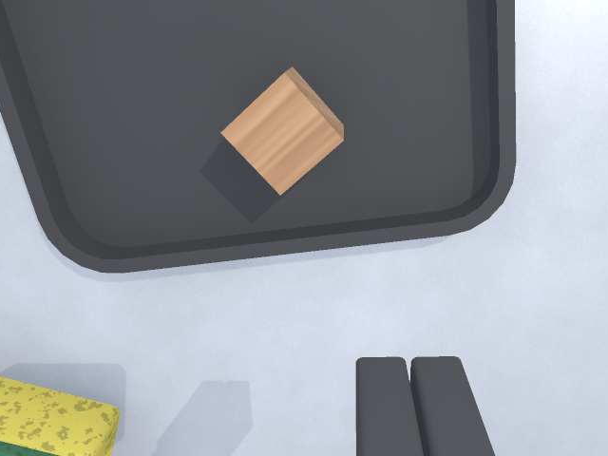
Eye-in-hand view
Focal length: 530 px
the block at pixel column 285, row 131 camera depth: 15.0 cm
range to pixel column 188, row 290: 20.3 cm
viewer distance to the tray at pixel column 189, row 67: 17.1 cm
3D dist the tray at pixel column 189, row 67 to the block at pixel column 285, row 131: 4.4 cm
distant one of pixel column 241, row 123, pixel column 83, row 242: pixel column 83, row 242
pixel column 467, row 95 z-depth: 16.8 cm
